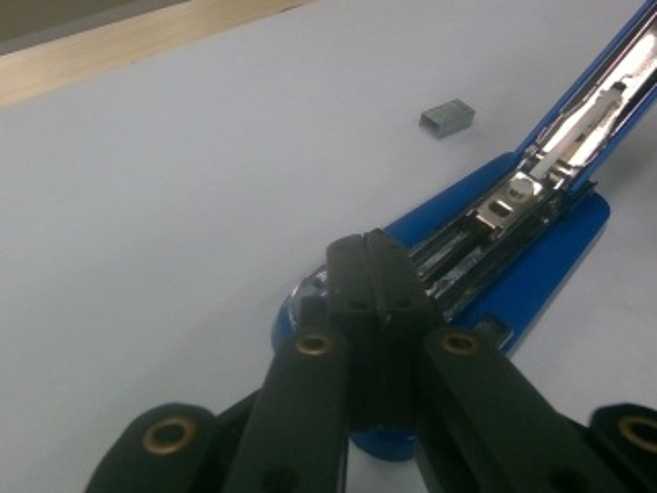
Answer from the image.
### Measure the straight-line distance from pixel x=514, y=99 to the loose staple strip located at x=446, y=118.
roughly 53 millimetres

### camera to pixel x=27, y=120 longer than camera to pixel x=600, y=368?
yes

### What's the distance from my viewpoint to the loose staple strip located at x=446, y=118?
roughly 210 millimetres

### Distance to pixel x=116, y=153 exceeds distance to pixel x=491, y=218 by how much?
roughly 55 millimetres

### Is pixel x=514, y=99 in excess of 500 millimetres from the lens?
no

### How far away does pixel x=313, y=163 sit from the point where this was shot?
roughly 194 millimetres

